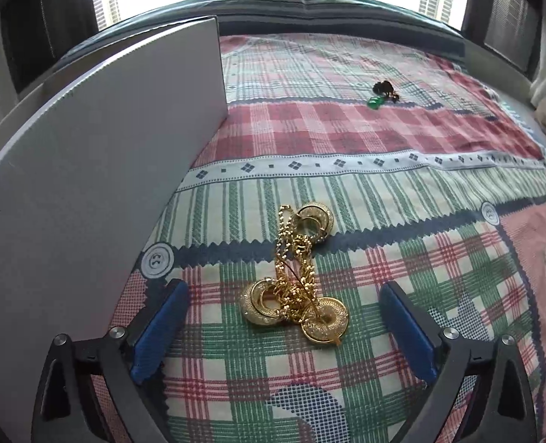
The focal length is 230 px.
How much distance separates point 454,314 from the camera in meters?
0.092

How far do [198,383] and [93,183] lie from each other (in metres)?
0.099

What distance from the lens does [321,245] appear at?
0.403 ft

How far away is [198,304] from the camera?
104 millimetres

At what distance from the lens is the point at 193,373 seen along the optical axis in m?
0.085

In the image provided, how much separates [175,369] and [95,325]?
0.048 m

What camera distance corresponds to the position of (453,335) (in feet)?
0.190

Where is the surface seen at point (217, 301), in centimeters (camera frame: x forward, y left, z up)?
(10.5, 2.7, -3.8)

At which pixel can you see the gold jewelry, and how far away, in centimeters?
[297, 277], 11.3 centimeters

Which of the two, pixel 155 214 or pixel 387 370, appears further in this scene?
pixel 155 214

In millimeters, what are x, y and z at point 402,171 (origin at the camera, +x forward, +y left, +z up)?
(153, -96, 37)

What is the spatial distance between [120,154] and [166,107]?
0.043m

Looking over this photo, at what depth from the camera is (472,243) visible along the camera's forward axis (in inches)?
4.44

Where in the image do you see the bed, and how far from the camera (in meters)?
(398,194), 0.141 meters

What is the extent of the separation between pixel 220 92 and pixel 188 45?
0.208 ft

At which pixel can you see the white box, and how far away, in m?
[95, 156], 0.076 m

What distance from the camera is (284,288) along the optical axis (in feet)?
0.348

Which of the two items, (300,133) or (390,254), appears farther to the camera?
(300,133)

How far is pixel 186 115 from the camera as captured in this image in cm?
13.8

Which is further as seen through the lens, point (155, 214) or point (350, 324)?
point (155, 214)
